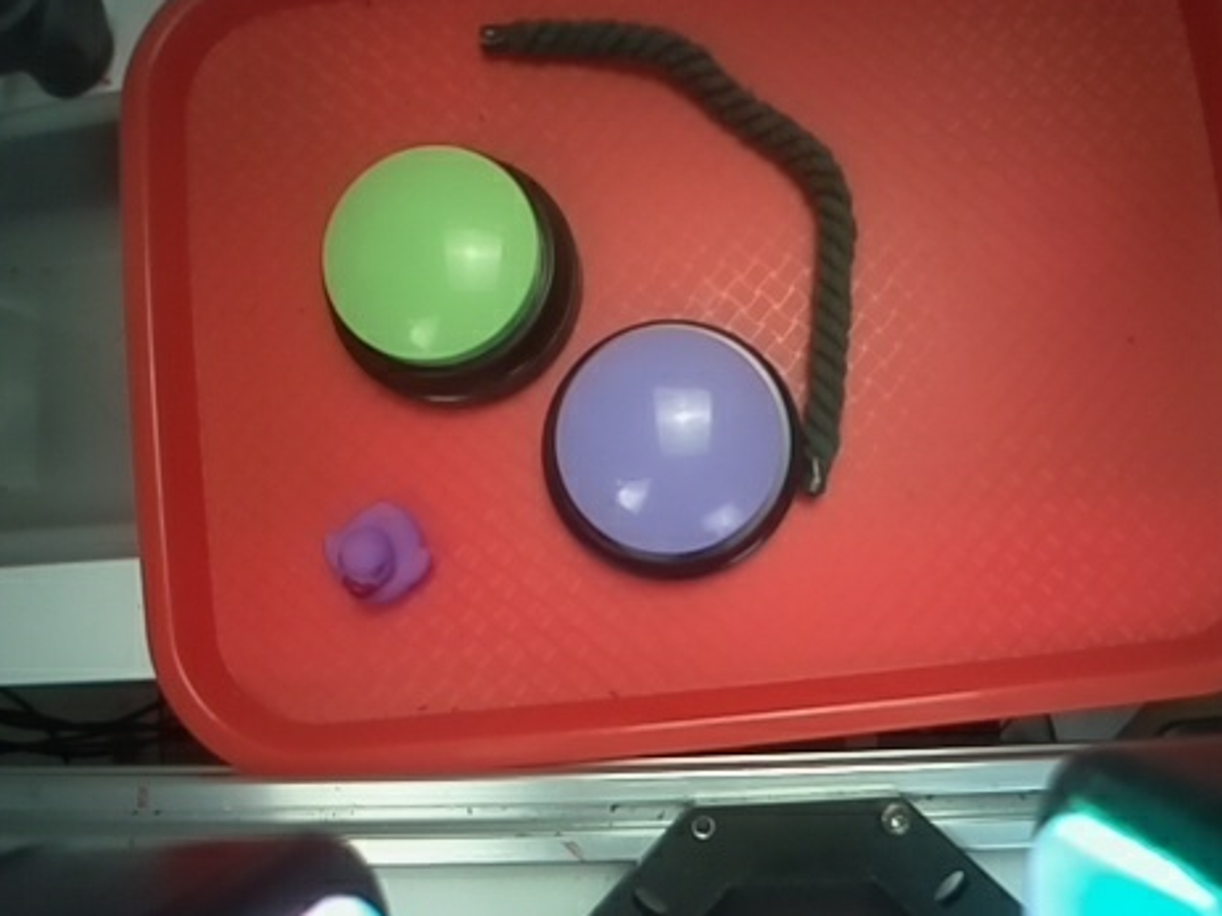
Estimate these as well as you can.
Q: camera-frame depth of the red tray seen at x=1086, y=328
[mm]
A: 311 mm
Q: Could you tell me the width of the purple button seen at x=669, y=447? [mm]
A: 80 mm
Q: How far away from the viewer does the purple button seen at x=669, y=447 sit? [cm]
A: 27.4 cm
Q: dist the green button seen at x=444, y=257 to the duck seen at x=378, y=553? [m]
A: 0.097 m
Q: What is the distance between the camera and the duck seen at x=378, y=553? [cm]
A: 28.3 cm
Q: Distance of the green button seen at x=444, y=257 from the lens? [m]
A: 0.273 m
